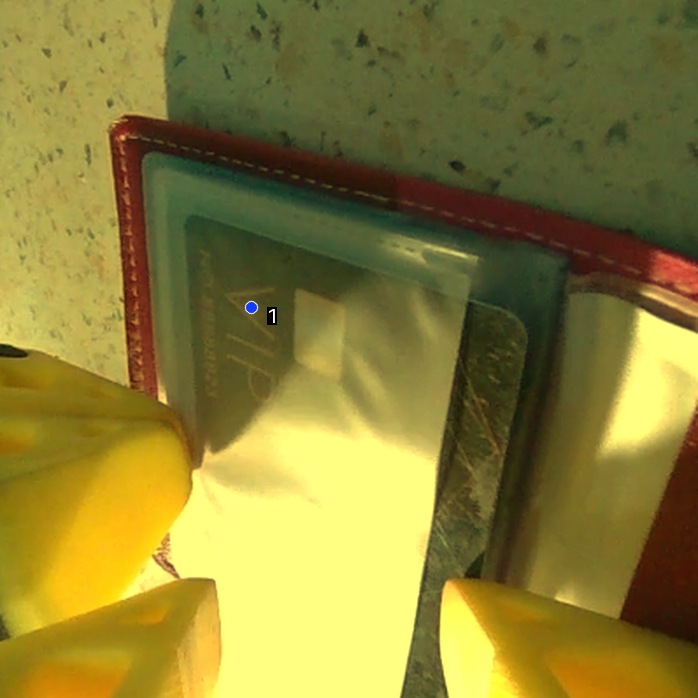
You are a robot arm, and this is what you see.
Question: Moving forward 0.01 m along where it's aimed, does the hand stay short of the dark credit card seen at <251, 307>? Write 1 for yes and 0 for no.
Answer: 1

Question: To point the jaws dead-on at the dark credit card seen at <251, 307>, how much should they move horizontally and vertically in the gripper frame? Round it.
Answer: left: 0.01 m; up: 0.03 m

